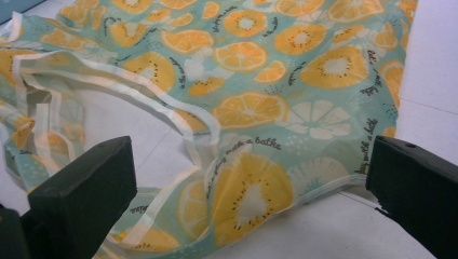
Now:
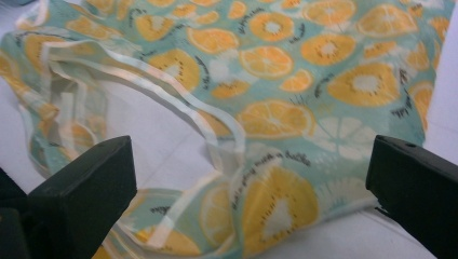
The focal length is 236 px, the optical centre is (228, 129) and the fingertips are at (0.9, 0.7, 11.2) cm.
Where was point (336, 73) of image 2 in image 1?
[308, 61]
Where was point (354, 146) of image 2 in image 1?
[326, 127]
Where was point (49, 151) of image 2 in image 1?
[19, 158]
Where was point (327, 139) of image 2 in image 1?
[300, 124]
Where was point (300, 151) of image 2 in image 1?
[271, 136]
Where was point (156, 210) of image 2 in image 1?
[135, 211]
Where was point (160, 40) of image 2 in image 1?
[135, 45]
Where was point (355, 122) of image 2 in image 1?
[327, 104]
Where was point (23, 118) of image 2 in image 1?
out of view
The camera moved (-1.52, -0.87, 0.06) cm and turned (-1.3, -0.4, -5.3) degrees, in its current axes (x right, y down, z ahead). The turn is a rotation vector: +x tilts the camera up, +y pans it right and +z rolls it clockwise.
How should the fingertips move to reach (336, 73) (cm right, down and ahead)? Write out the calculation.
Same point in image 1: (308, 61)
Lens distortion: small
Corrected for the turn = (308, 61) rotated by (1.3, 0.4, 5.3) degrees = (317, 63)
Shift in x = 317 − 336 = -19 px
Pixels from centre = 317 − 228 = 89 px
Depth = (focal length × move right − pixels from centre × move ahead) / shift = (236 × (-1.52) − 89 × 0.06) / (-19) = (-358.72 − 5.34) / (-19) = -364.06 / (-19) = 19.2 cm
Right of the camera = (x − centre x) × depth / focal length = (336 − 228) × 19.2 / 236 = 8.8 cm
Down from the camera = (y − centre y) × depth / focal length = (73 − 129) × 19.2 / 236 = -4.6 cm
Offset = (right, down, depth) − fingertips = (8.8, -4.6, 19.2) − (0.9, 0.7, 11.2) = (7.9, -5.3, 8.0) cm
Between the fingers? no
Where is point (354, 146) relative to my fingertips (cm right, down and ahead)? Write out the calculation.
Same point in image 1: (326, 127)
Lens distortion: small
Corrected for the turn = (326, 127) rotated by (1.3, 0.4, 5.3) degrees = (328, 131)
Shift in x = 328 − 354 = -26 px
Pixels from centre = 328 − 228 = 100 px
Depth = (focal length × move right − pixels from centre × move ahead) / shift = (236 × (-1.52) − 100 × 0.06) / (-26) = (-358.72 − 6) / (-26) = -364.72 / (-26) = 14.0 cm
Right of the camera = (x − centre x) × depth / focal length = (354 − 228) × 14.0 / 236 = 7.5 cm
Down from the camera = (y − centre y) × depth / focal length = (146 − 129) × 14.0 / 236 = 1.0 cm
Offset = (right, down, depth) − fingertips = (7.5, 1.0, 14.0) − (0.9, 0.7, 11.2) = (6.6, 0.3, 2.8) cm
Between the fingers? no
